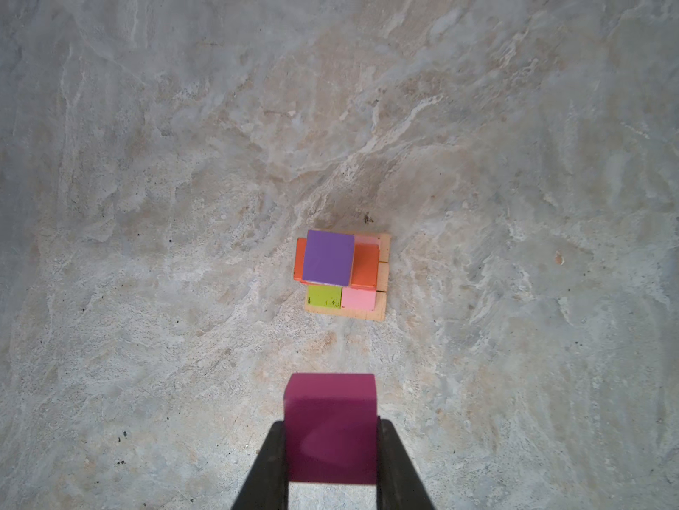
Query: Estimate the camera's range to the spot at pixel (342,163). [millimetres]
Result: 292 mm.
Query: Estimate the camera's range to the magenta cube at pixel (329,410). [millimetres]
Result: 93 mm.
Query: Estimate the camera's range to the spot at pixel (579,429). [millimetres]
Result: 243 mm.
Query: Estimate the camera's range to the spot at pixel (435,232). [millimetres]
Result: 275 mm.
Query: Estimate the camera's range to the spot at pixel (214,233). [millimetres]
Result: 297 mm.
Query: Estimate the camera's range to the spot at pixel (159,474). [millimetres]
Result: 273 mm.
